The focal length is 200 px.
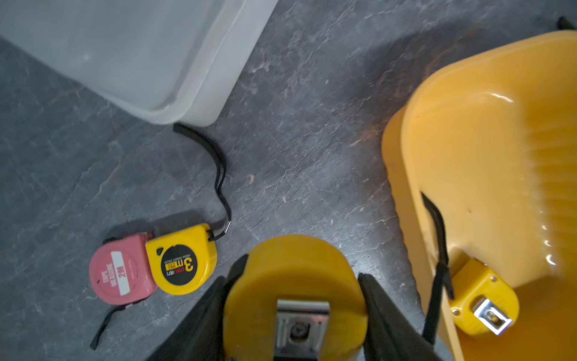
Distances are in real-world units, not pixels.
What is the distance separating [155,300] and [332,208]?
209 mm

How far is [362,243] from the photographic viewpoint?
8.19 inches

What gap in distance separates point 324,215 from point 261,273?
5.77 inches

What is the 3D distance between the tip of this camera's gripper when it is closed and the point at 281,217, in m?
0.115

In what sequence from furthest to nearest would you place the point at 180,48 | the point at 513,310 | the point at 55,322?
1. the point at 55,322
2. the point at 513,310
3. the point at 180,48

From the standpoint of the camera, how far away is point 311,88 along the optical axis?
0.205m

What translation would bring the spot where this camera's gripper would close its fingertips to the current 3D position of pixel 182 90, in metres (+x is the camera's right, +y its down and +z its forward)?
(-0.070, -0.101, 0.034)

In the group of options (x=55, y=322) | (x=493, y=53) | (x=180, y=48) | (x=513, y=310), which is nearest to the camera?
(x=180, y=48)

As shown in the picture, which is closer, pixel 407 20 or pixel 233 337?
pixel 233 337

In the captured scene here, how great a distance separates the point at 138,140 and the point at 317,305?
232 mm

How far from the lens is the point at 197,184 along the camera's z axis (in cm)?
21.0

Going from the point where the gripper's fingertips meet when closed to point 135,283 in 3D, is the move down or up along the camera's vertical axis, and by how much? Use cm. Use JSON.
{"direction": "down", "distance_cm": 4.7}

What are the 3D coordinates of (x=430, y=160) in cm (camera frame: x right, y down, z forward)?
(14.0, -1.4, 20.3)

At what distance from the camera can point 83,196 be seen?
21.3cm

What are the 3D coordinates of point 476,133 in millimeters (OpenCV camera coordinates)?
(184, -39, 201)

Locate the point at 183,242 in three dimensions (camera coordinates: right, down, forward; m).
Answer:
(-0.100, 0.058, 0.187)

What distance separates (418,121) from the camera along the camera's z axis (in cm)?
20.2

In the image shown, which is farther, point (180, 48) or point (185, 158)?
point (185, 158)

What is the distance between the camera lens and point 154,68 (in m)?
0.108

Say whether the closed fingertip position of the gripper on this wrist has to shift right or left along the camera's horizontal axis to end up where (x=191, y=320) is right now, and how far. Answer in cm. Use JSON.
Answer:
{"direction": "left", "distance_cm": 3.4}

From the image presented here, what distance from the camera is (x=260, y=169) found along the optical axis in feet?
0.684

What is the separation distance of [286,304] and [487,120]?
0.832 ft

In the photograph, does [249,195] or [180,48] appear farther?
[249,195]

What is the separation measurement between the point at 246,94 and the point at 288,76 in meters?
0.046

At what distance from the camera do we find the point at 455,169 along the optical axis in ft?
0.663

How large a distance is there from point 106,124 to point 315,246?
0.252 metres

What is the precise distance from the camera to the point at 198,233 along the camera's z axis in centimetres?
18.8
